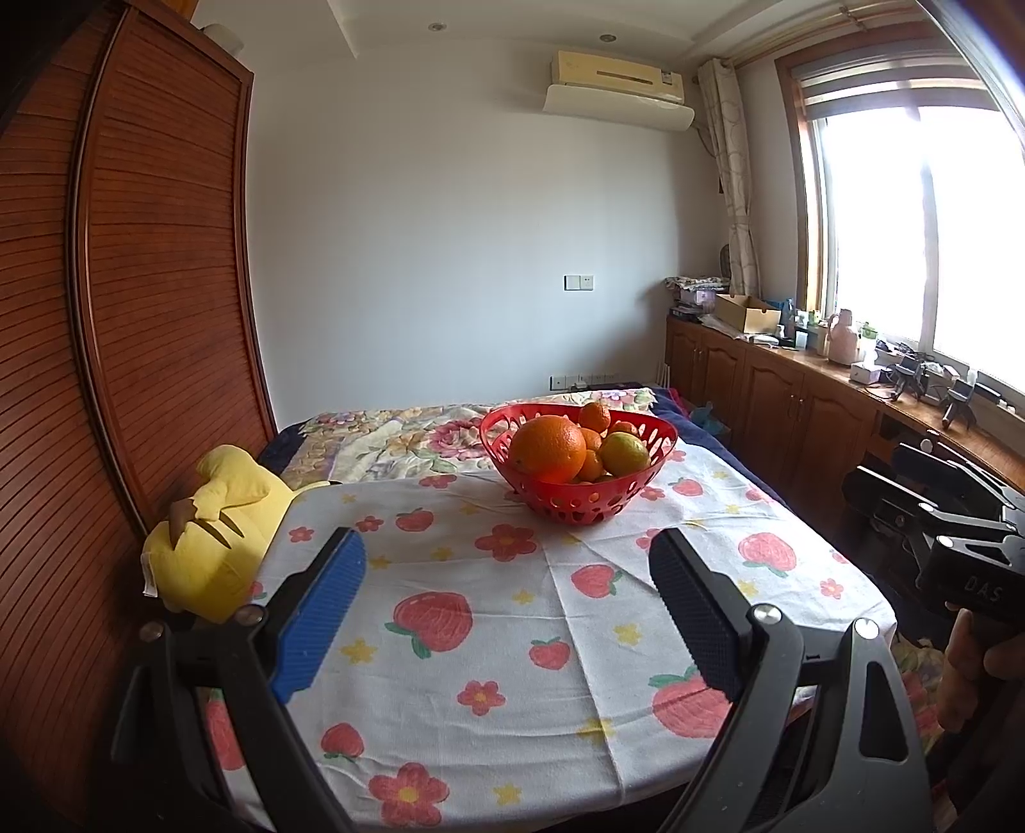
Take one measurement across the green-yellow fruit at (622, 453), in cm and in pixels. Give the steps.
True size ≈ 5.5 cm
Edge pixels: (601, 460), (644, 446)
Size in pixels = √((644 − 601)² + (460 − 446)²) = 45 px
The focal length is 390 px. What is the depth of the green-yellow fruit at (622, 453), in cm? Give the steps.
Depth = focal length × true size ÷ size in pixels = 390 × 5.5 ÷ 45 = 47.7 cm
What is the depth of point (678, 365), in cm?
219.4
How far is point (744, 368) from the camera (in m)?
1.593
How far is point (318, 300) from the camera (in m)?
1.941
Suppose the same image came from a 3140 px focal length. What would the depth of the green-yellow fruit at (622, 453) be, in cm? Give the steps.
Depth = focal length × true size ÷ size in pixels = 3140 × 5.5 ÷ 45 = 383.8 cm
